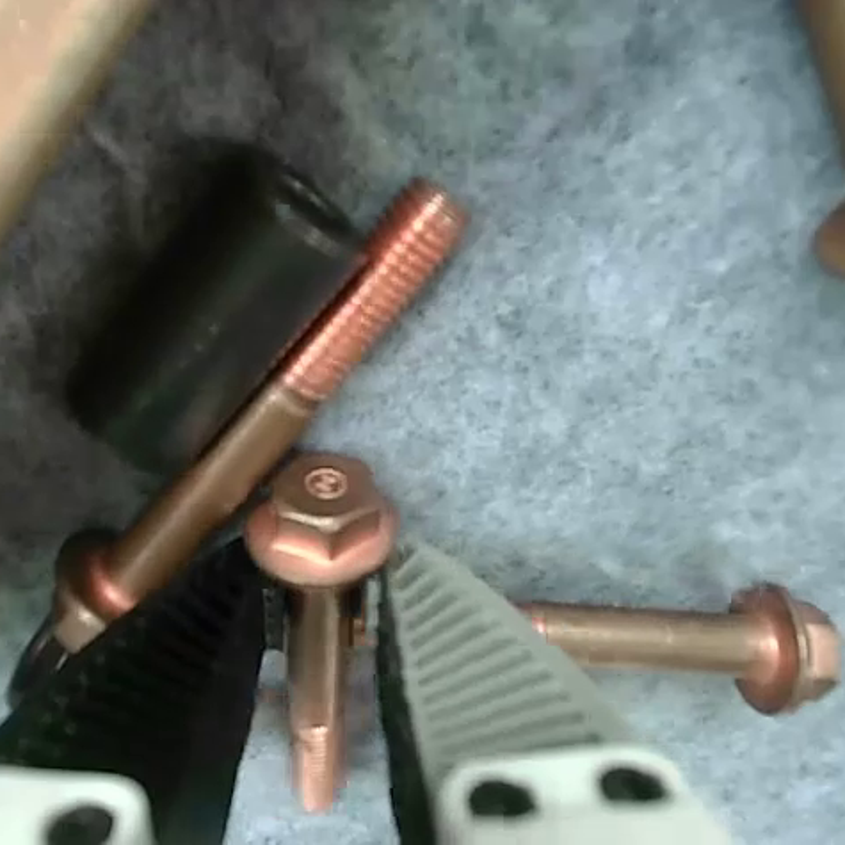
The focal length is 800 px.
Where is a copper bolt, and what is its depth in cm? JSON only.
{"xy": [417, 232], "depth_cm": 8.8}
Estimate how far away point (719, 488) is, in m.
0.118
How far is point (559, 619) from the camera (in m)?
0.123
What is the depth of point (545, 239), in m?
0.096
